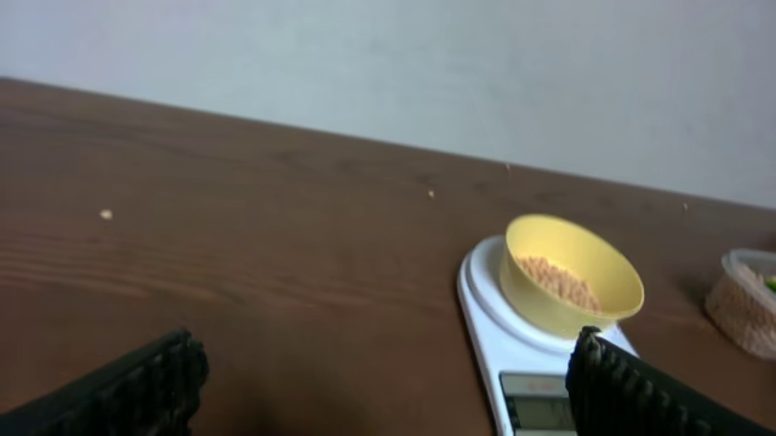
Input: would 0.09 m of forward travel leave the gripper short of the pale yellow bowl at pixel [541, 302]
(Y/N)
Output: Y
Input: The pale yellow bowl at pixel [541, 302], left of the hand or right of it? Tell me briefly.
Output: Pretty sure it's right.
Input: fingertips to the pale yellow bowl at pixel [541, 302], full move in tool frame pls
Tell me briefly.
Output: It's 0.114 m right, 0.115 m down and 0.169 m forward.
